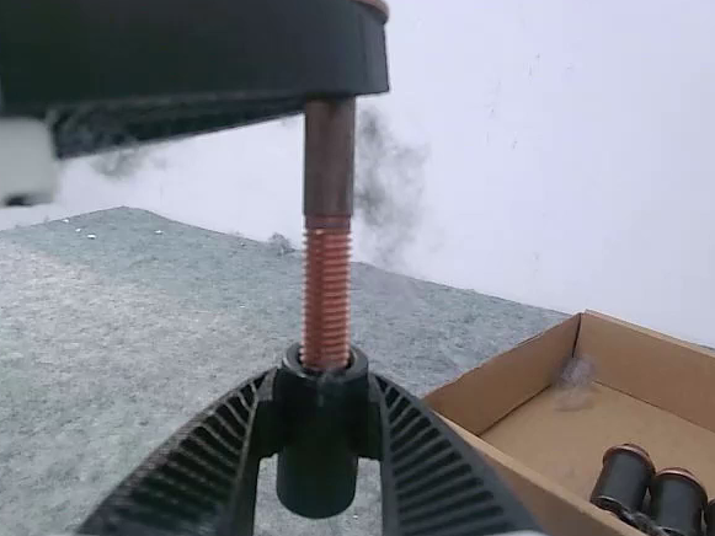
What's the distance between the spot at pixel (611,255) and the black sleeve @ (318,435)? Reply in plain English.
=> Measured in 3D, the distance from the spot at pixel (611,255) to the black sleeve @ (318,435) is 36.7 centimetres.
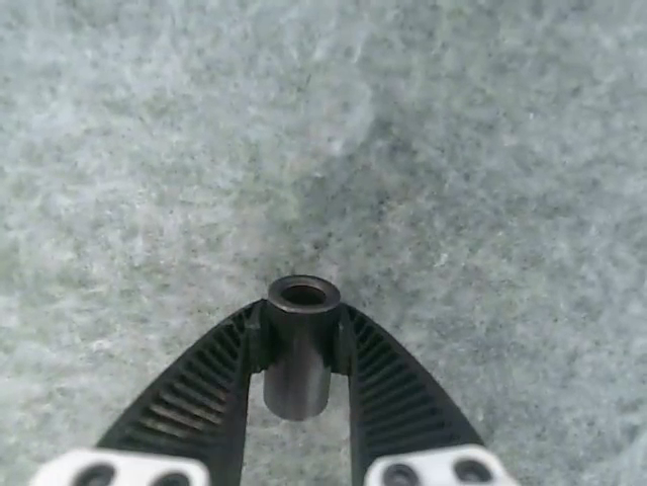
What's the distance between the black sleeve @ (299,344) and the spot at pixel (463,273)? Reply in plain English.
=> Measured in 3D, the distance from the black sleeve @ (299,344) to the spot at pixel (463,273) is 5.4 centimetres.
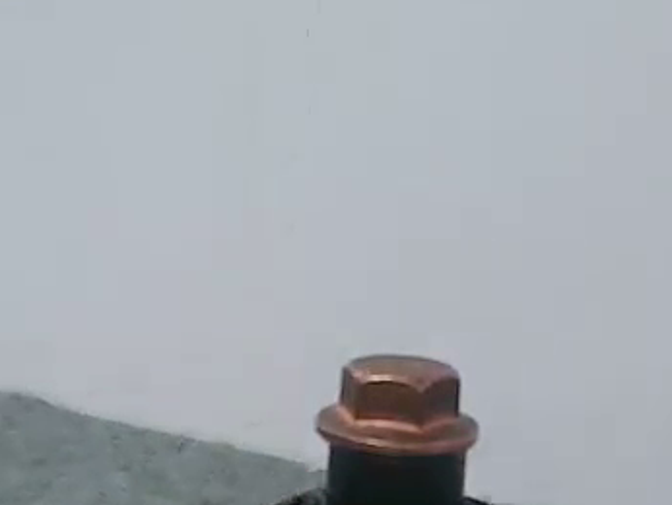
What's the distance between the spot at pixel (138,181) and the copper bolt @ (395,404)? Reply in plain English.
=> Measured in 3D, the distance from the spot at pixel (138,181) to the copper bolt @ (395,404) is 31.7 centimetres.
